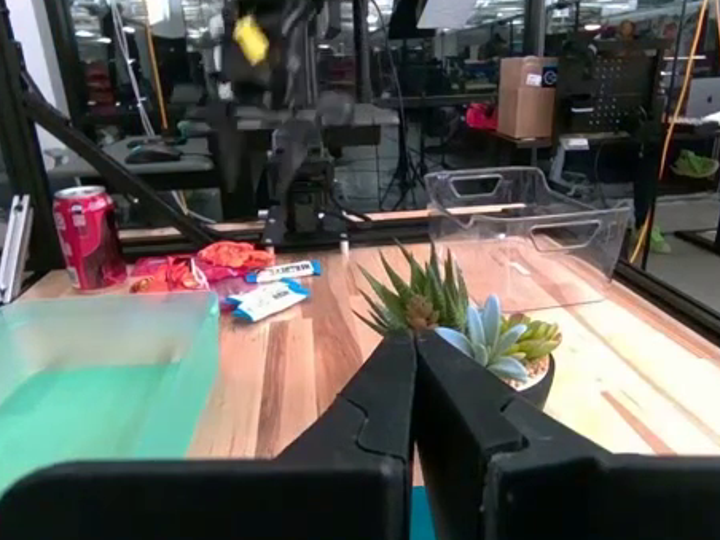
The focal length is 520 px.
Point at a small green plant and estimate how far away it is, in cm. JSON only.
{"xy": [424, 305], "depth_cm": 33.6}
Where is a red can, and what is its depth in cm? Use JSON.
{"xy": [83, 206], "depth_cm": 59.4}
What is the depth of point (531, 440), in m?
0.06
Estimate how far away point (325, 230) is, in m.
0.77
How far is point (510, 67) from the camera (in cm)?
256.3
